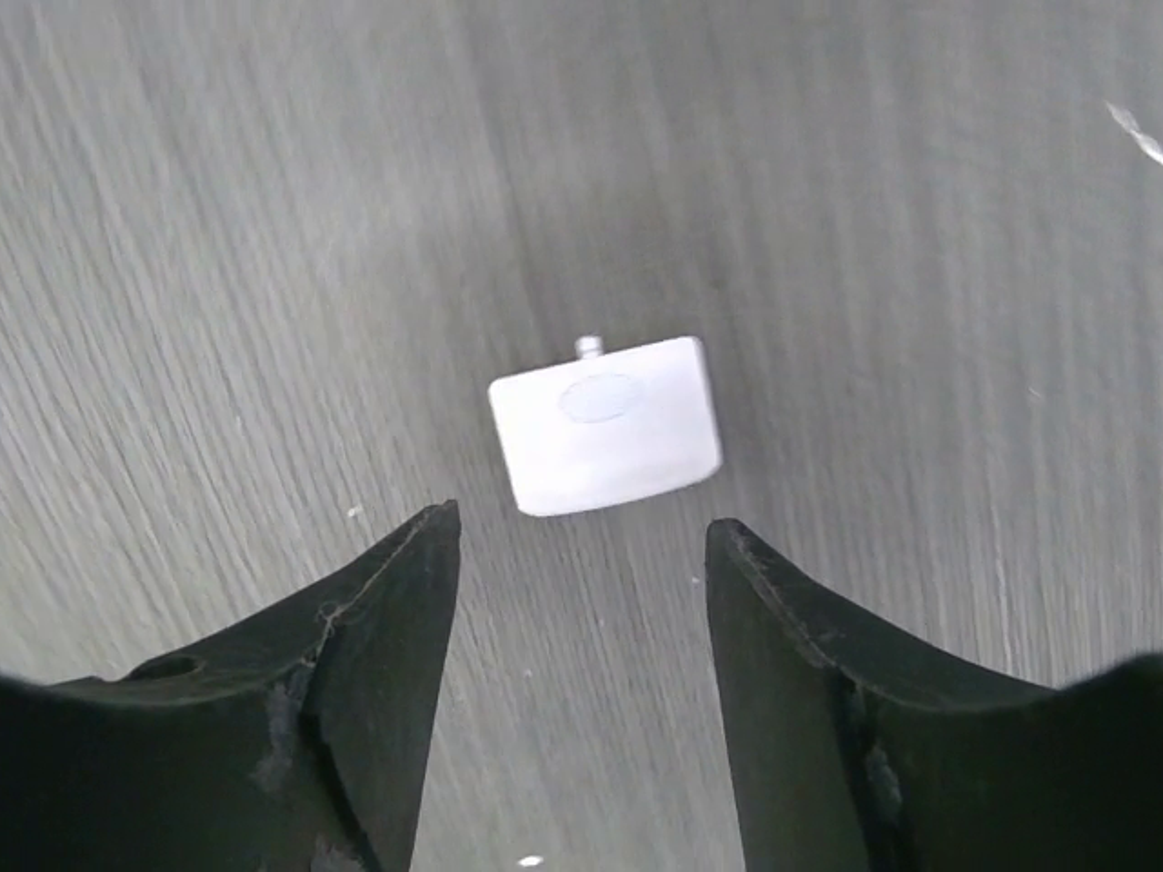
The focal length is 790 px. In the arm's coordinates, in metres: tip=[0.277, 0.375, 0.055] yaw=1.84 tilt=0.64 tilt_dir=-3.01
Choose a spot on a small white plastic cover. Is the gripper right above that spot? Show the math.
Small white plastic cover: at (604, 418)
Going straight down, the gripper lands at: (565, 468)
Error right in the picture ≈ 0.009 m
Error up in the picture ≈ 0.012 m
Picture right, in the arm's axes = (cos(yaw), sin(yaw)) = (cos(1.84), sin(1.84)) = (-0.266, 0.964)
Picture up, in the arm's axes = (-sin(yaw), cos(yaw)) = (-0.964, -0.266)
Move = error right · picture right + error up · picture up = 0.009 · (-0.266, 0.964) + 0.012 · (-0.964, -0.266) = (-0.014, 0.005) m
Goal = tip + move = (0.277, 0.375) + (-0.014, 0.005) = (0.263, 0.380) m
Length of the move = √((-0.014)² + 0.005²) = 0.015 m
Lined up (within 0.02 m)? 0.015 < 0.02, so yes
